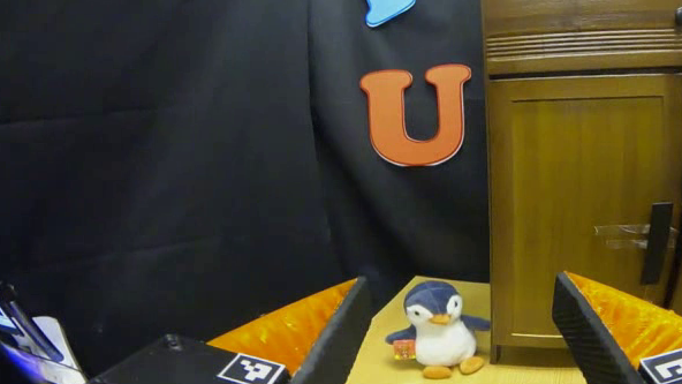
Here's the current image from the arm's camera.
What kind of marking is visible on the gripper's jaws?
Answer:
Black-and-white square marker patterns
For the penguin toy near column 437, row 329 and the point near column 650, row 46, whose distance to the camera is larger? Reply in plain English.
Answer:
Of the penguin toy near column 437, row 329 and the point near column 650, row 46, the more distant from the viewpoint is the penguin toy.
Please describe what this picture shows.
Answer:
A plush penguin sits on a light wood-coloured surface beside a brown wooden cabinet, in front of a dark cloth backdrop with colourful letter shapes, with orange and black gripper jaws in the foreground.
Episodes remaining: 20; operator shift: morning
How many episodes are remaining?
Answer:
20 episodes
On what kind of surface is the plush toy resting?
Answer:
It is resting on a light wood-coloured surface.
